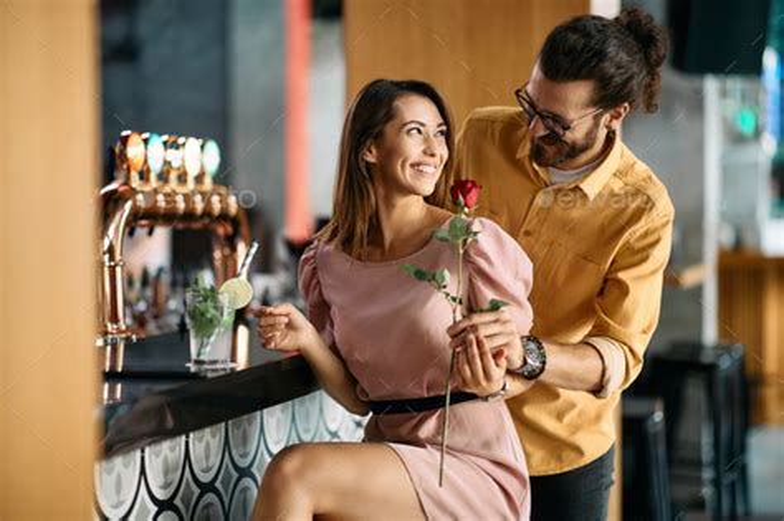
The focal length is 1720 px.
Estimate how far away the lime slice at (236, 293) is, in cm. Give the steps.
Opposite edges: (228, 279), (247, 306)
Physical size ~ 6.4 cm
Size in pixels = sqrt((247 - 228)**2 + (306 - 279)**2) = 33 px
Distance from the camera = focal length * physical size / size in pixels = 1720 * 6.4 / 33 = 333.6 cm
